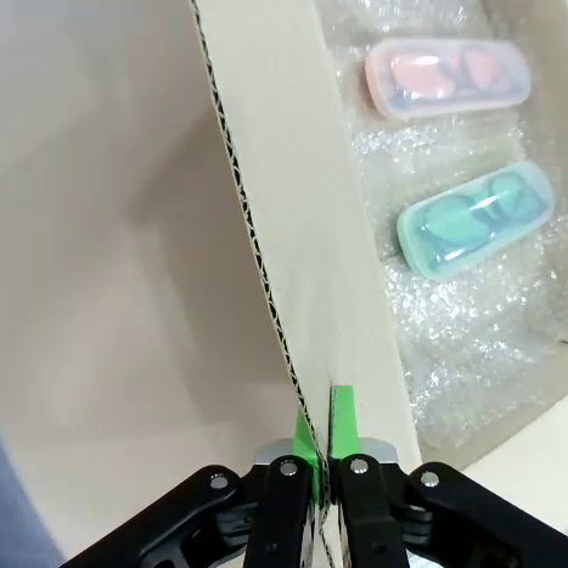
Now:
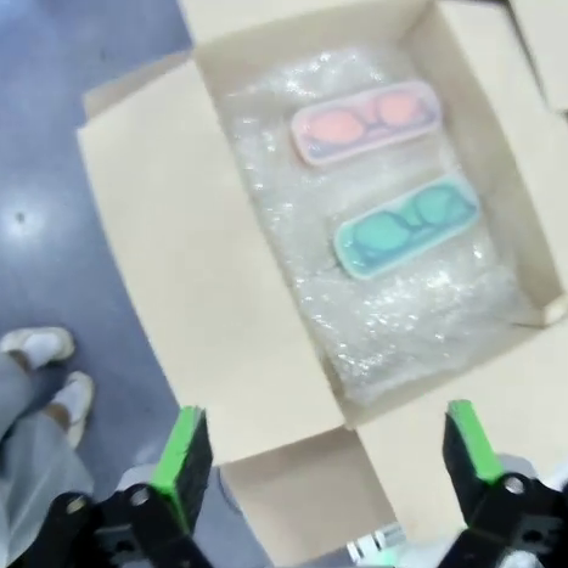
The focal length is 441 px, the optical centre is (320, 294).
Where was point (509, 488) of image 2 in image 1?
on the gripper
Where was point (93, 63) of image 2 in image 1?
out of view
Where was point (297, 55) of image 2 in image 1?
out of view
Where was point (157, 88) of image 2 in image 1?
out of view
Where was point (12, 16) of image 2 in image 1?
out of view
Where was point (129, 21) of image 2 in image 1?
out of view
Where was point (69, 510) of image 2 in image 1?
on the gripper
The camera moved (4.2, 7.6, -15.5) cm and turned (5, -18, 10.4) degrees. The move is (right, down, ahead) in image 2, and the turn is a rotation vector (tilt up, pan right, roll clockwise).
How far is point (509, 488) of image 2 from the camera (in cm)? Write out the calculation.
Match in image 1: it moves with the camera, so can't triangulate
Estimated depth ≈ 9.1 cm
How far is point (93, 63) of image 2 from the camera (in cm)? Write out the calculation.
Match in image 1: out of view, so can't triangulate
Estimated depth ≈ 113.0 cm
